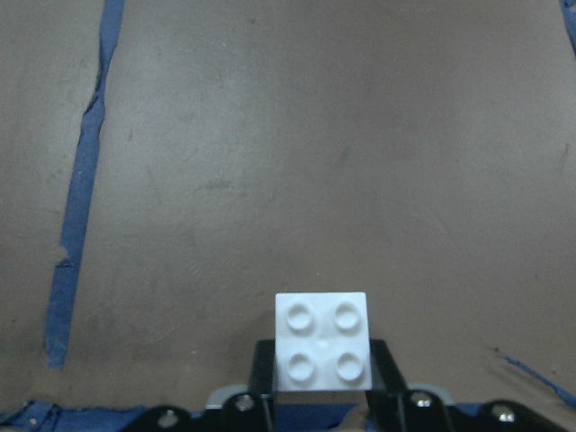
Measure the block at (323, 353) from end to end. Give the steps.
Real size ≈ 3.2 cm
Edge pixels: (323, 292), (323, 390)
Size in pixels = 390 − 292 = 98 px
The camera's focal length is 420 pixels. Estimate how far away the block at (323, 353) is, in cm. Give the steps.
Distance from the camera = focal length × real size ÷ size in pixels = 420 × 3.2 ÷ 98 = 13.7 cm
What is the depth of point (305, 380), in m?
0.138
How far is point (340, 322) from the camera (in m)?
0.144
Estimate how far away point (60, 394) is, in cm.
15.5
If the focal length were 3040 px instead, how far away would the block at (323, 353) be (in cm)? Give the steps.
Distance from the camera = focal length × real size ÷ size in pixels = 3040 × 3.2 ÷ 98 = 99.3 cm
